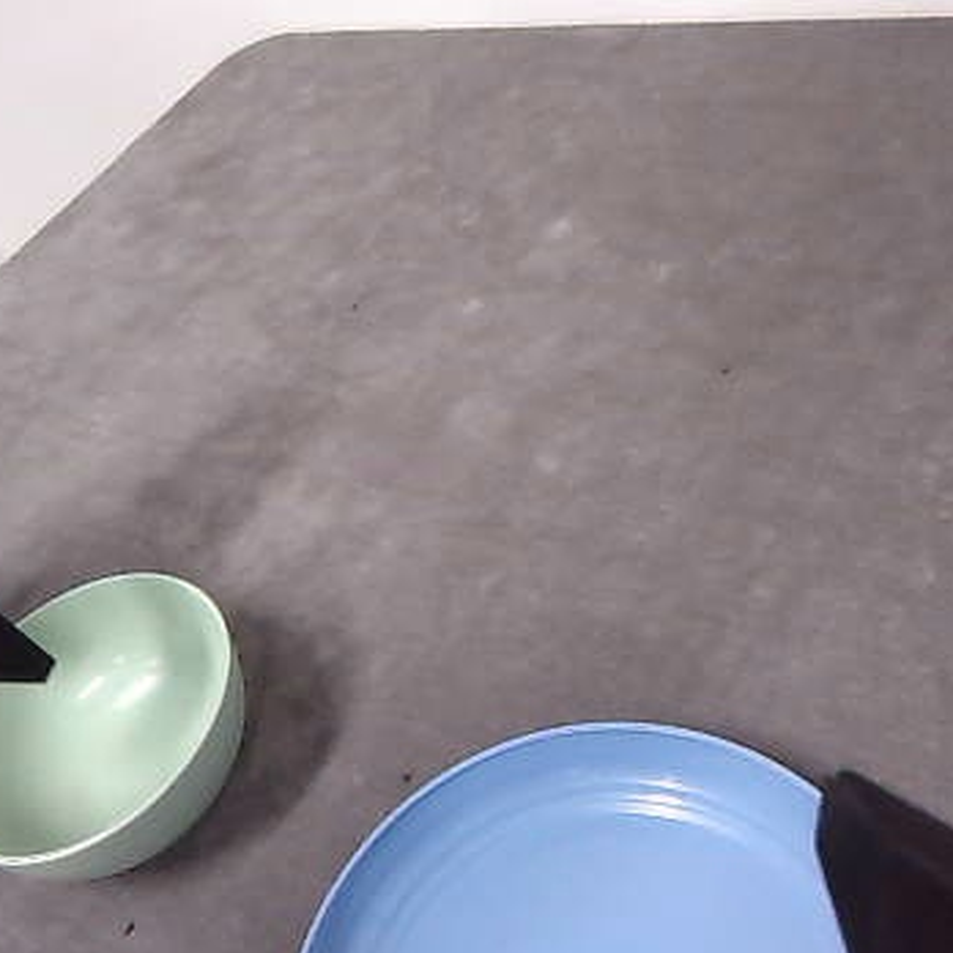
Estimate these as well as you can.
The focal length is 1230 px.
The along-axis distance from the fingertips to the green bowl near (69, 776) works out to 0.358 m.
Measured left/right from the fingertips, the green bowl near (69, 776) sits 0.133 m left.
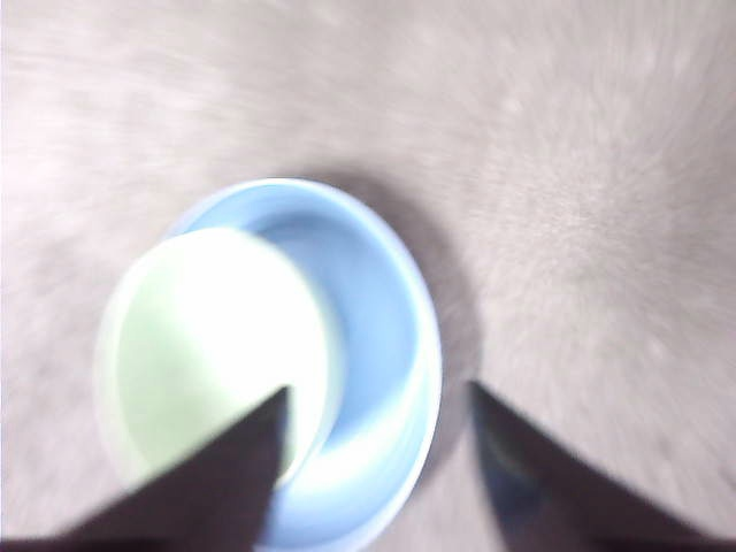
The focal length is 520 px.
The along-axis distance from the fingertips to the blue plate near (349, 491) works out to 0.097 m.
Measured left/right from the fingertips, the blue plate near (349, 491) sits 0.015 m left.
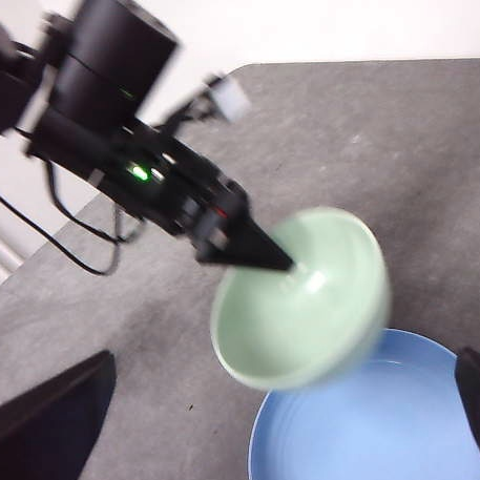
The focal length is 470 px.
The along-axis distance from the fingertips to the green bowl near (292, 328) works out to 0.235 m.
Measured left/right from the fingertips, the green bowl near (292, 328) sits 0.005 m right.
